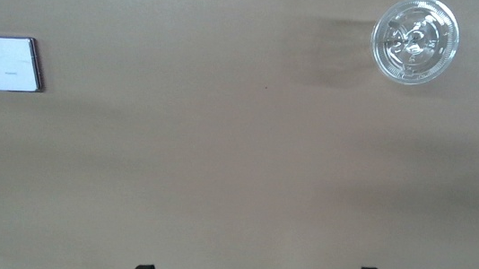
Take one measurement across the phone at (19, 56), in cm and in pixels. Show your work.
Physical size ~ 8.8 cm
Edges: (19, 37), (19, 91)
Size in pixels = 91 - 37 = 54 px
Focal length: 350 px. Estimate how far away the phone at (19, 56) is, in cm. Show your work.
Distance from the camera = focal length * physical size / size in pixels = 350 * 8.8 / 54 = 57.0 cm
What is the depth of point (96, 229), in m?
0.665
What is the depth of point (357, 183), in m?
0.611
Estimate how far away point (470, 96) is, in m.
0.556
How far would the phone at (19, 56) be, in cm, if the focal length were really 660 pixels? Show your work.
Distance from the camera = focal length * physical size / size in pixels = 660 * 8.8 / 54 = 107.6 cm
